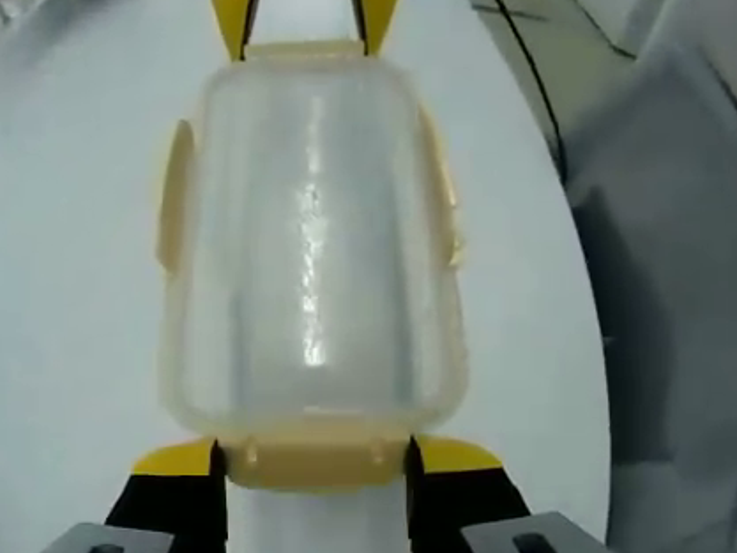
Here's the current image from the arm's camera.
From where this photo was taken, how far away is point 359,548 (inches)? 7.7 in
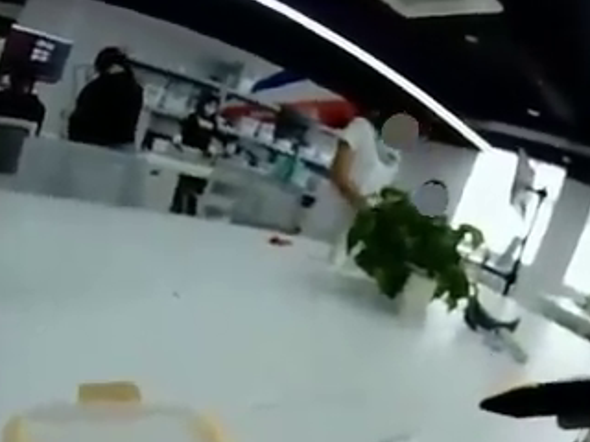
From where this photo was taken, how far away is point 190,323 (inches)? 21.4 in
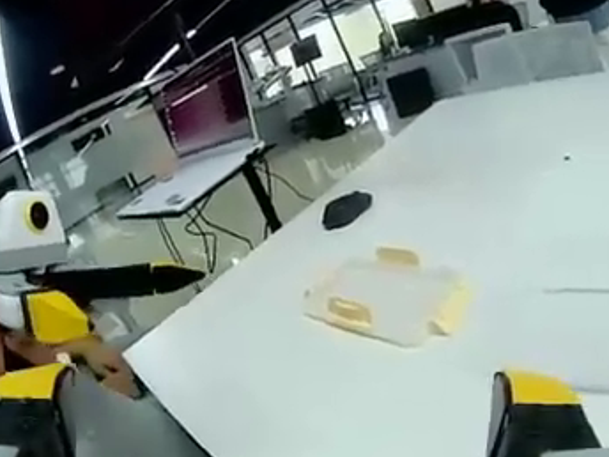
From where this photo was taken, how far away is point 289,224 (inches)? 28.9 in
